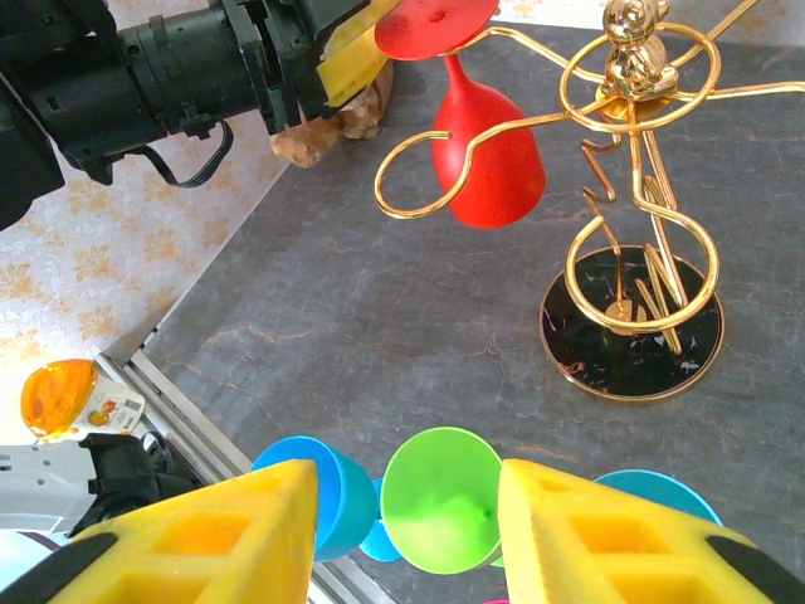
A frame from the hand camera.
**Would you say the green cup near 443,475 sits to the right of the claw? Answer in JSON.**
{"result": true}

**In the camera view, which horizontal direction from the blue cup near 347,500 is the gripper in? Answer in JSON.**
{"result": "right"}

